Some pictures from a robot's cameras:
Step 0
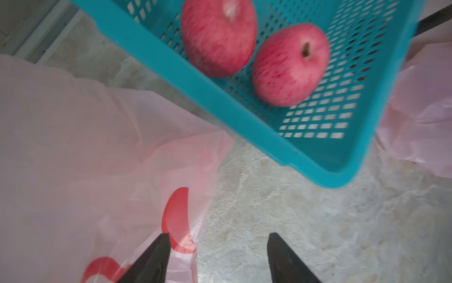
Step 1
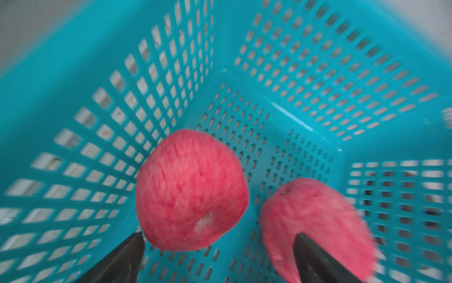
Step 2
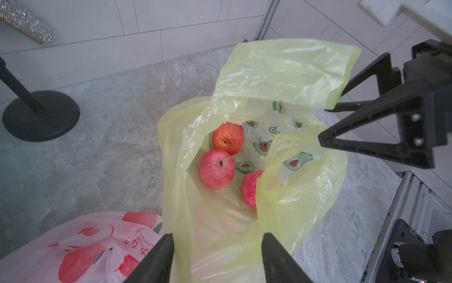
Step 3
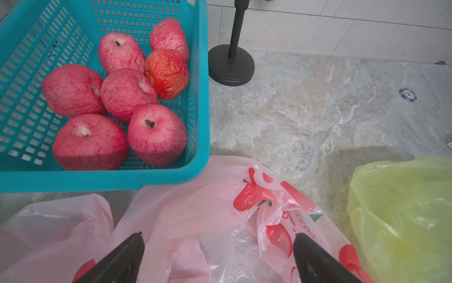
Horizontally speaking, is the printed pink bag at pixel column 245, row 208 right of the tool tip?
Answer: Yes.
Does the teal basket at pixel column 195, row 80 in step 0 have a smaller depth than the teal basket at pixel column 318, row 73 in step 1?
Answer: Yes.
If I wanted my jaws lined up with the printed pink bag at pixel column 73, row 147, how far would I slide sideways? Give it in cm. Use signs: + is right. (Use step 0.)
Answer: -15.0
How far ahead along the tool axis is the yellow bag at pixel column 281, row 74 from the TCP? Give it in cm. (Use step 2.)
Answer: 7.3
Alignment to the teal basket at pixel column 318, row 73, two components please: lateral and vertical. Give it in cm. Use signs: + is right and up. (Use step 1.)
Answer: (9.5, 7.9)
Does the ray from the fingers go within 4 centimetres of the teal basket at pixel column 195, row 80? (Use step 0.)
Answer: No.
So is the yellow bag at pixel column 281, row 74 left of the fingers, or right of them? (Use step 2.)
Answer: right
